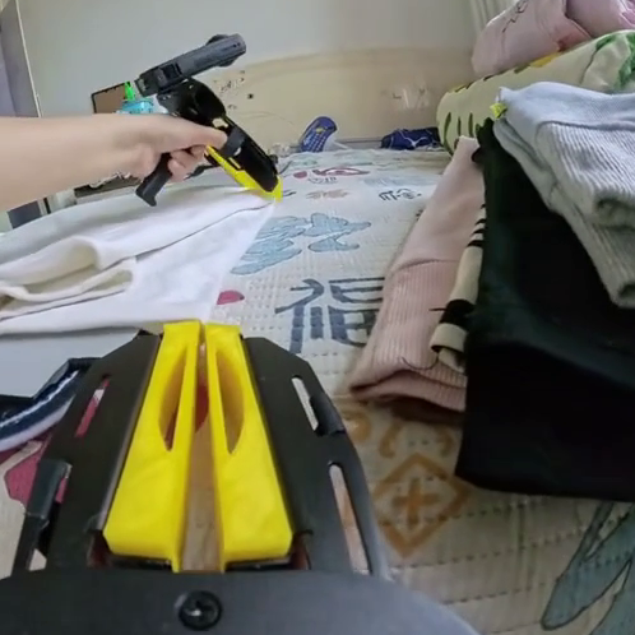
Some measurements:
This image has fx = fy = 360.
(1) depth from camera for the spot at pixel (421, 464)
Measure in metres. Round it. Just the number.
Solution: 0.12
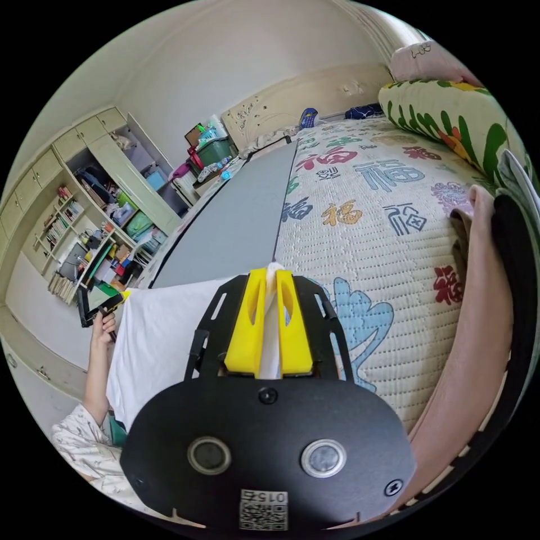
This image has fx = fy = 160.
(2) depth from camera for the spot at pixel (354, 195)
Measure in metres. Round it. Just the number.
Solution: 0.24
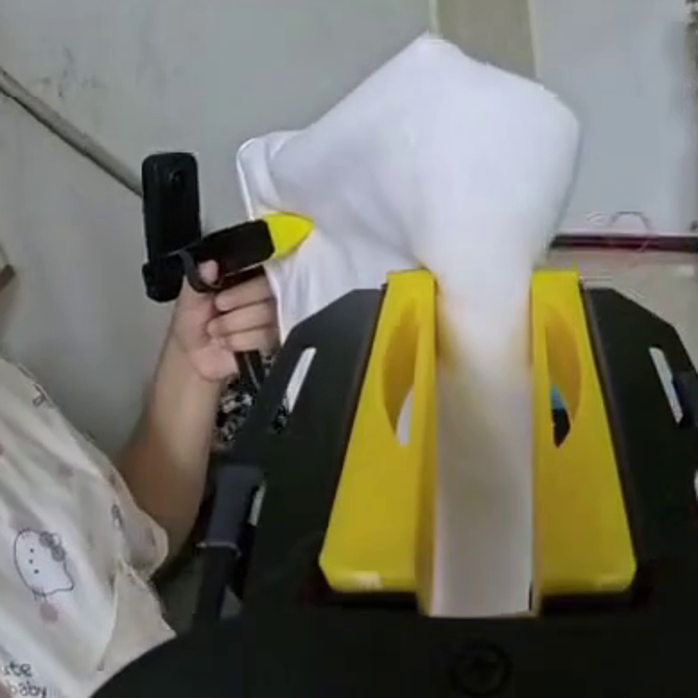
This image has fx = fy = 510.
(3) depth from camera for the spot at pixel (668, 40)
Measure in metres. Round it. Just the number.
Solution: 1.67
